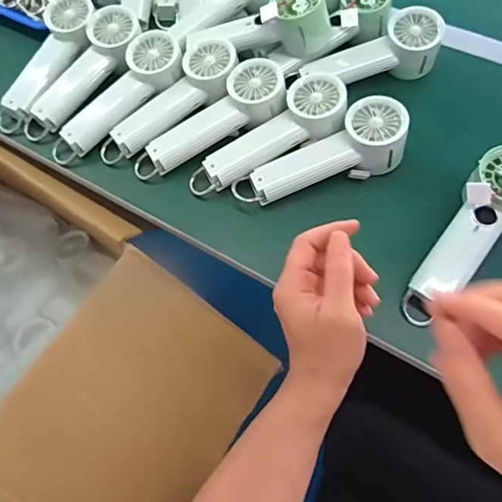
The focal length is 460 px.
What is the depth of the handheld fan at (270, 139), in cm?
50.4
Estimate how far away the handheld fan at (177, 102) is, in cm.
53.9
